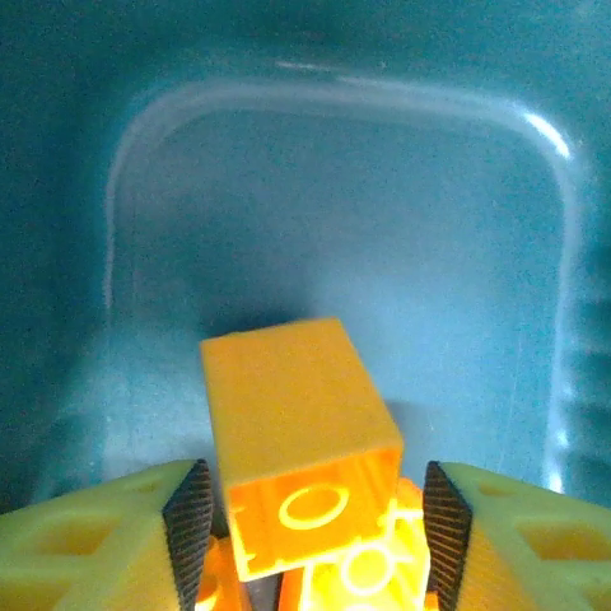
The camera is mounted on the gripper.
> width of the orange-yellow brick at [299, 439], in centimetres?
3 cm or so.
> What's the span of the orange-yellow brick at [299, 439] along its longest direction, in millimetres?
I'd put the orange-yellow brick at [299, 439] at 46 mm.
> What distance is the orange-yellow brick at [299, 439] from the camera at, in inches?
It's roughly 3 in from the lens.
